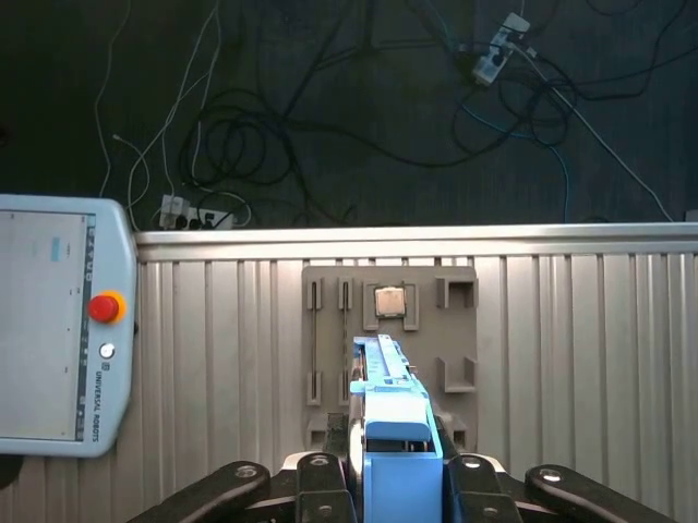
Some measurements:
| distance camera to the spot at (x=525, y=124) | 1.33 metres. |
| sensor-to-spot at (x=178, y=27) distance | 1.35 metres. |
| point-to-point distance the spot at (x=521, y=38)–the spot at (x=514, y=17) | 0.07 metres. |
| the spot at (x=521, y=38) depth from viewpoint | 1.33 metres. |
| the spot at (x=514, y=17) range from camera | 1.33 metres. |
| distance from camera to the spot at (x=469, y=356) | 0.51 metres. |
